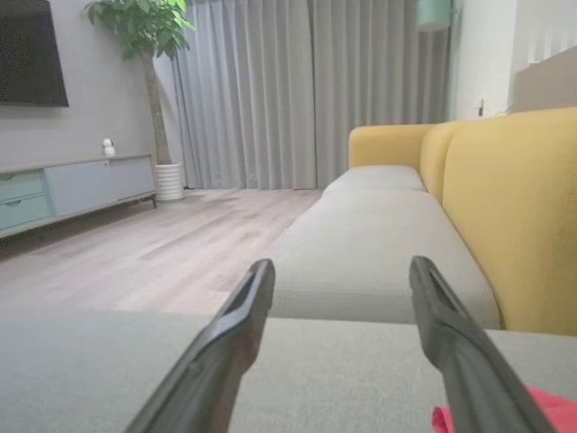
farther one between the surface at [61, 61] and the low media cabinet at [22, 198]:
surface at [61, 61]
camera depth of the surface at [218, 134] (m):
4.1
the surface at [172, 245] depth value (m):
2.1
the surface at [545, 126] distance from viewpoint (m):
0.6
